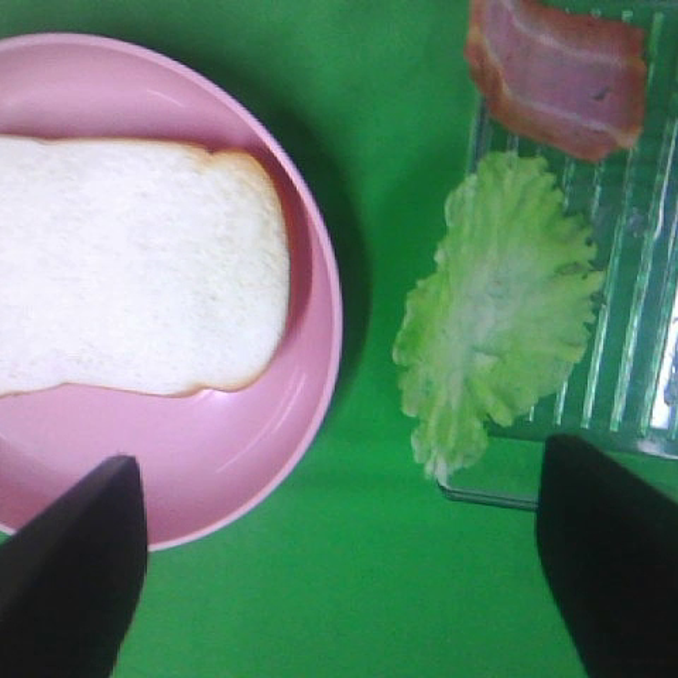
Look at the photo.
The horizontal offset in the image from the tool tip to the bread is 2.8 inches left.
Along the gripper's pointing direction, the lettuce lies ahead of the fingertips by 5.4 inches.
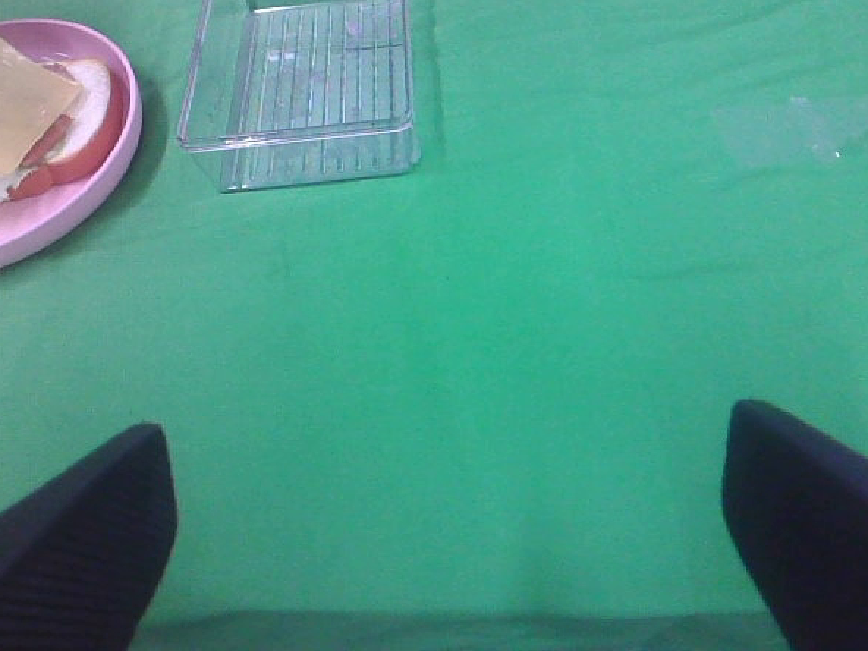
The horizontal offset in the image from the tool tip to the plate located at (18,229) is 9.3 inches left.
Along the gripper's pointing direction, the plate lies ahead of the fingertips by 12.3 inches.
